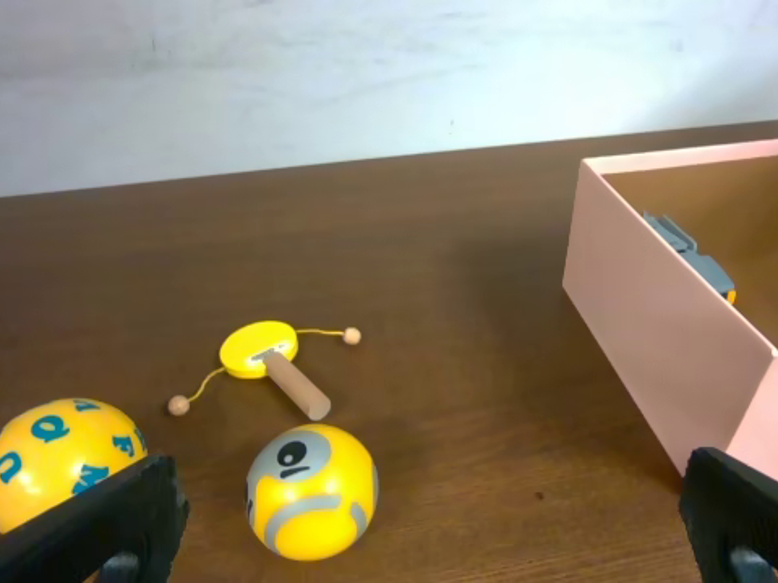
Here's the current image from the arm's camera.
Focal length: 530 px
Question: Lateral offset direction of the yellow ball at x=70, y=442 relative to the TCP: left or right?
Answer: Left.

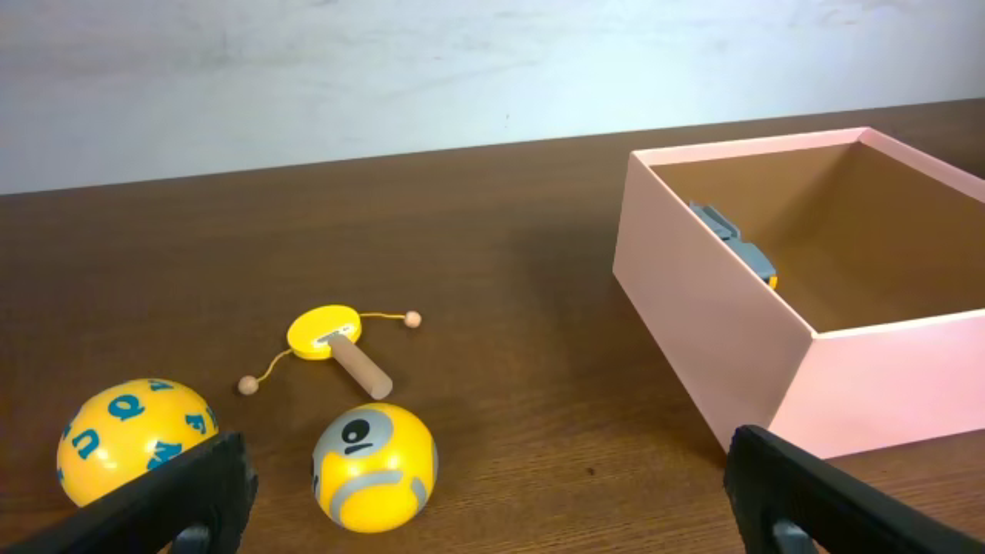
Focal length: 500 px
Question: Lateral offset direction of the yellow ball at x=145, y=420 relative to the TCP: left or right?
Answer: Left.

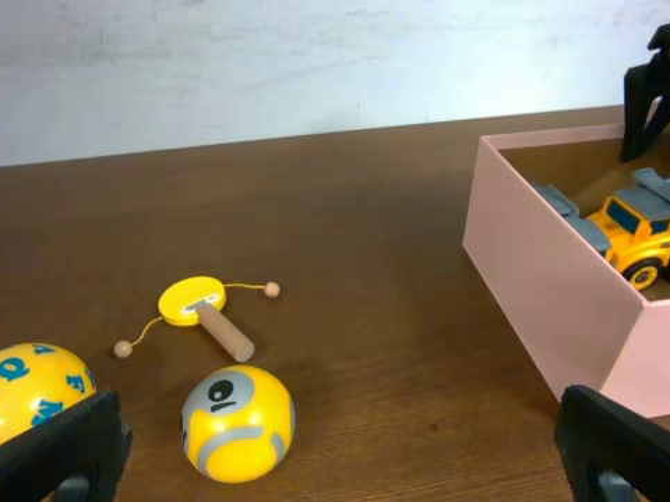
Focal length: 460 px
Question: Lateral offset direction of the toy vehicle relative to the TCP: left or right?
Answer: Right.

